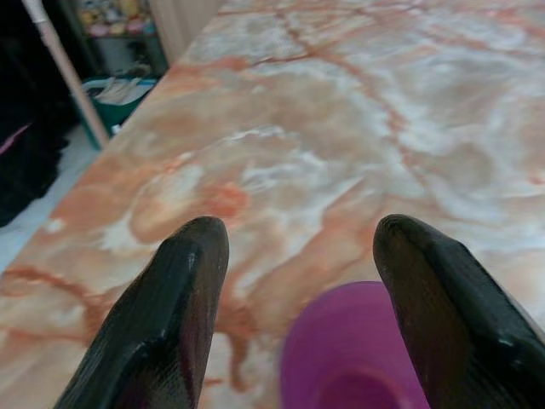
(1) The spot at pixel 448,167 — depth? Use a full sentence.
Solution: From the lens, the spot at pixel 448,167 is about 310 millimeters away.
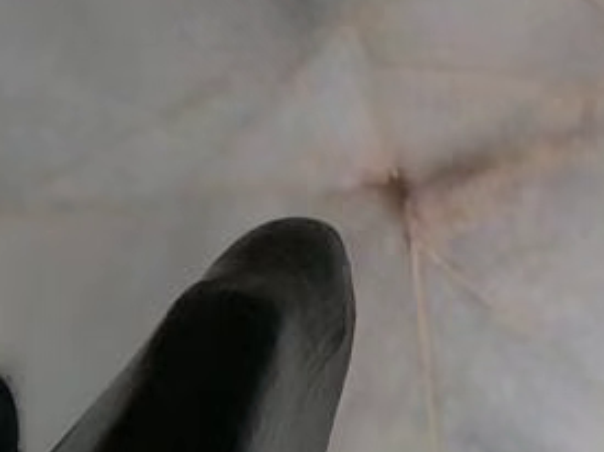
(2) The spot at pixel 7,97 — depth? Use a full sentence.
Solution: From the lens, the spot at pixel 7,97 is about 726 millimeters away.
